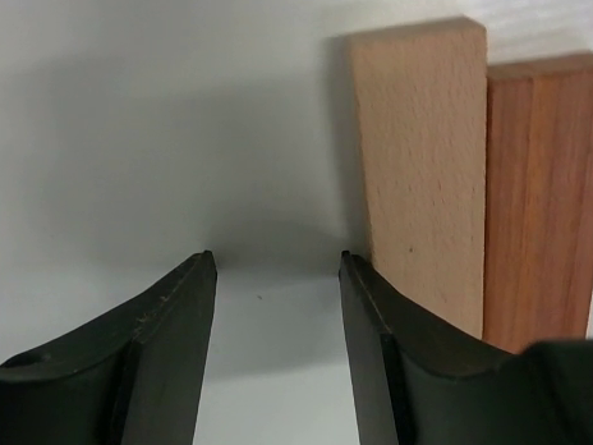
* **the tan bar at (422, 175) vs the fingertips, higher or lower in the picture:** higher
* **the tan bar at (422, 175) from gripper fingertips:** 53 millimeters
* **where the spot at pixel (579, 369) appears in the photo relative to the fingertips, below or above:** below
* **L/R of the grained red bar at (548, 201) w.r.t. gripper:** right
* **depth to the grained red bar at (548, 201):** 123 millimeters
